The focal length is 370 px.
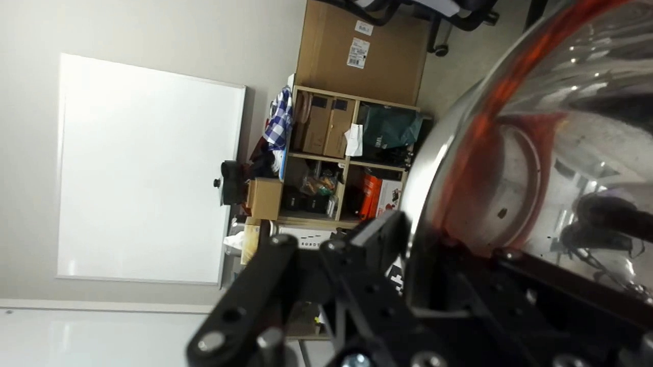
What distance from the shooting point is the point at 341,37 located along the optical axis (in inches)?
77.41

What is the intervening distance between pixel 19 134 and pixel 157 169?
79.0 cm

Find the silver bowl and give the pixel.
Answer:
(586,147)

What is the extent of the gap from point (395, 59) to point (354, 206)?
84.3cm

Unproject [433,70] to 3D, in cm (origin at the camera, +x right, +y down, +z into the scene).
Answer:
(59.6, -63.2, 208.1)

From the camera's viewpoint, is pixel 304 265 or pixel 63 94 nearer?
pixel 304 265

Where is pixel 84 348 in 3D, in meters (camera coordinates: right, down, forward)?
(-1.426, 0.974, 2.212)

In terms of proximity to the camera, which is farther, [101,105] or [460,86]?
[101,105]

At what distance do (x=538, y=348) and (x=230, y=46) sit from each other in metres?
2.503

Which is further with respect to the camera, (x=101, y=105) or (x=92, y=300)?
(x=92, y=300)

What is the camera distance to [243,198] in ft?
7.269

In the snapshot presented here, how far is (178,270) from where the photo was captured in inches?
105.48

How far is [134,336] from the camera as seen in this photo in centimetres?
237.4

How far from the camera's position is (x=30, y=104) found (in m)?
2.209

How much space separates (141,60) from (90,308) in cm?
172.9

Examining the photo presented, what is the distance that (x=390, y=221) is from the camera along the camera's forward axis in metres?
0.142

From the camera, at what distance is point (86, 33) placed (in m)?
2.162

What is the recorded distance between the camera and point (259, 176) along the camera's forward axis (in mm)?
2115
